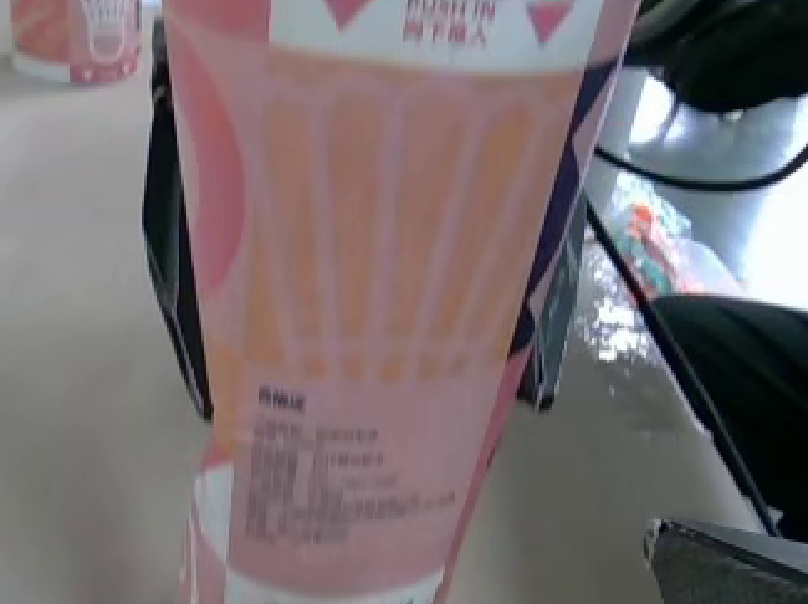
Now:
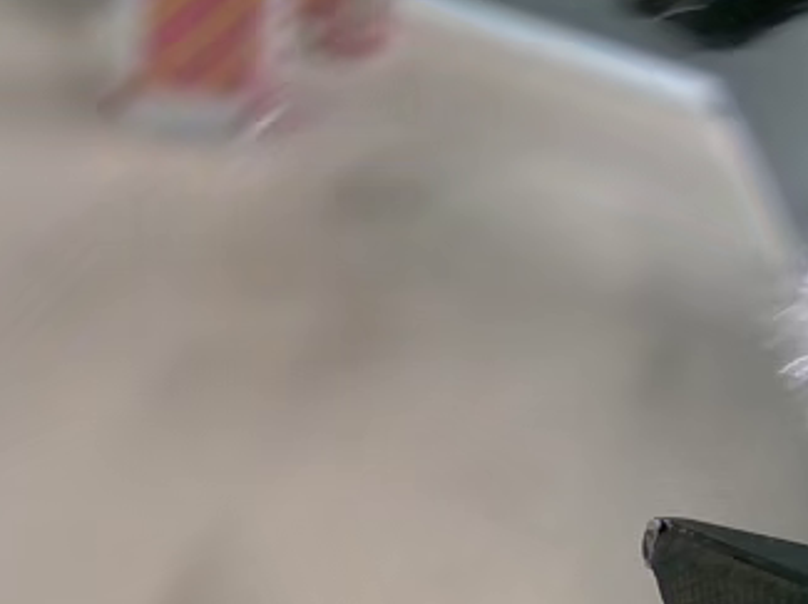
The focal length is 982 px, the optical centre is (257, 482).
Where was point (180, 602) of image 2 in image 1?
out of view
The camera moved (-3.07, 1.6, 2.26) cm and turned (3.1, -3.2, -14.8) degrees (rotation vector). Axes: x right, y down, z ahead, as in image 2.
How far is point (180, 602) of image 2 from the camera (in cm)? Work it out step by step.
Same point in image 1: out of view, so can't triangulate
Depth ≈ 19.3 cm
